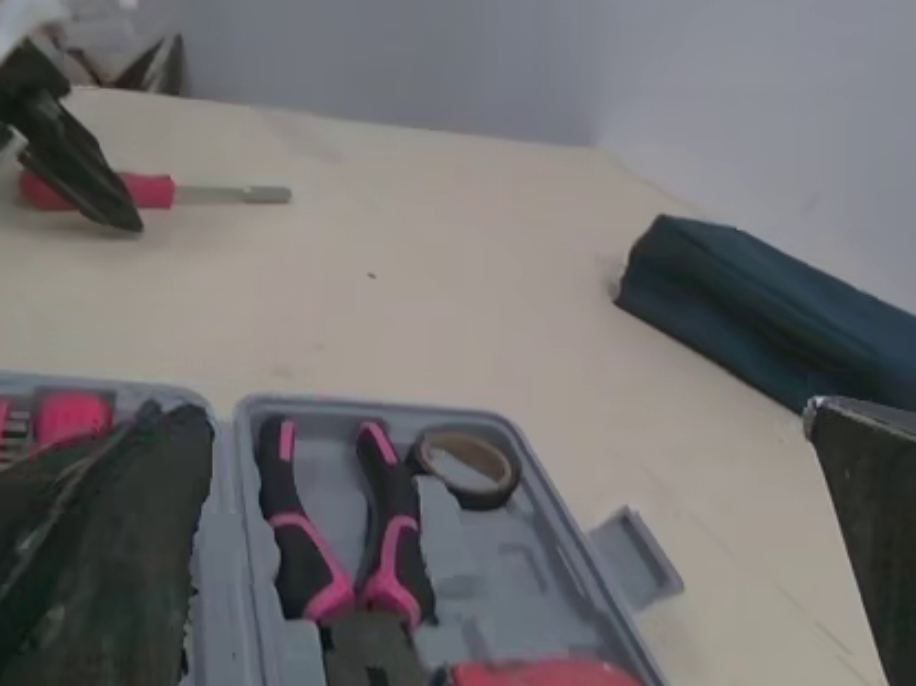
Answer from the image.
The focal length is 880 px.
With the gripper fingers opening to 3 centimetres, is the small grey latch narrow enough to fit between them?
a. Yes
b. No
a.
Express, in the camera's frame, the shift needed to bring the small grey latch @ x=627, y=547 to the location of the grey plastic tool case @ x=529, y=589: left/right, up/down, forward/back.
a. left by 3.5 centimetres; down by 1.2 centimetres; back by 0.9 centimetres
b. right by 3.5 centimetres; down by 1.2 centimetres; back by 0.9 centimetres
a.
